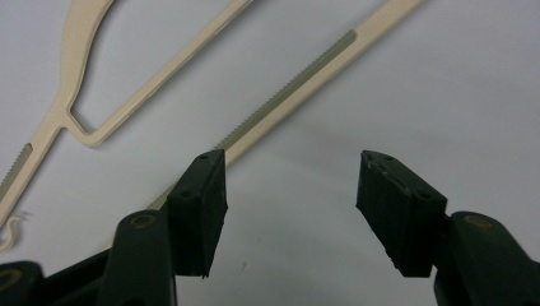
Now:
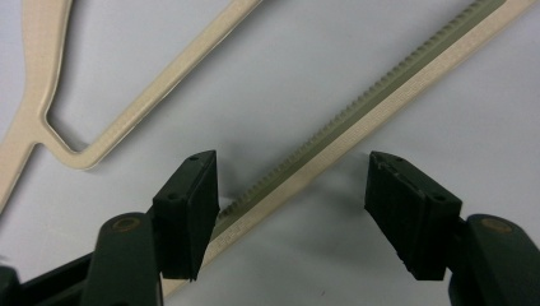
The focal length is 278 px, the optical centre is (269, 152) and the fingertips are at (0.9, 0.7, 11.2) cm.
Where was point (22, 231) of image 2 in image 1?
[44, 192]
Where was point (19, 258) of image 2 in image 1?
[40, 214]
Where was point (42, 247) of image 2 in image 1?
[57, 206]
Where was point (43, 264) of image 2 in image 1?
[57, 219]
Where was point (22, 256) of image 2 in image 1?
[42, 213]
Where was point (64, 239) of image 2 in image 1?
[74, 199]
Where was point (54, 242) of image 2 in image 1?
[66, 202]
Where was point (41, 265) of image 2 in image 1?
[55, 220]
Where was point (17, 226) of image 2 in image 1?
[41, 189]
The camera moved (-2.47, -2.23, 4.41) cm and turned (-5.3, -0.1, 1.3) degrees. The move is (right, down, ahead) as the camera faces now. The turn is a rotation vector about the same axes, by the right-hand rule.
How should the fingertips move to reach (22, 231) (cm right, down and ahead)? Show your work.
In image 1: (44, 192)
Lens distortion: small
Corrected for the turn = (44, 192) rotated by (5.3, 0.1, -1.3) degrees = (48, 171)
Shift in y = 171 - 231 = -60 px
Pixels from centre = 171 - 152 = 19 px
Depth = (focal length * move down - pixels from centre * move ahead) / shift = (278 * (-2.23) - 19 * 4.41) / (-60) = (-619.94 - 83.79) / (-60) = -703.73 / (-60) = 11.7 cm
Right of the camera = (x - centre x) * depth / focal length = (22 - 269) * 11.7 / 278 = -10.4 cm
Down from the camera = (y - centre y) * depth / focal length = (231 - 152) * 11.7 / 278 = 3.3 cm
From the fingertips = (right, down, depth) - fingertips = (-10.4, 3.3, 11.7) - (0.9, 0.7, 11.2) = (-11.3, 2.6, 0.5) cm
If I closed now, would that point be between the fingertips? no
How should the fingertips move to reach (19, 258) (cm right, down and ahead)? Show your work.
In image 1: (40, 214)
Lens distortion: small
Corrected for the turn = (40, 214) rotated by (5.3, 0.1, -1.3) degrees = (46, 192)
Shift in y = 192 - 258 = -66 px
Pixels from centre = 192 - 152 = 40 px
Depth = (focal length * move down - pixels from centre * move ahead) / shift = (278 * (-2.23) - 40 * 4.41) / (-66) = (-619.94 - 176.4) / (-66) = -796.34 / (-66) = 12.1 cm
Right of the camera = (x - centre x) * depth / focal length = (19 - 269) * 12.1 / 278 = -10.9 cm
Down from the camera = (y - centre y) * depth / focal length = (258 - 152) * 12.1 / 278 = 4.6 cm
From the fingertips = (right, down, depth) - fingertips = (-10.9, 4.6, 12.1) - (0.9, 0.7, 11.2) = (-11.8, 3.9, 0.9) cm
If I closed now, would that point be between the fingertips? no
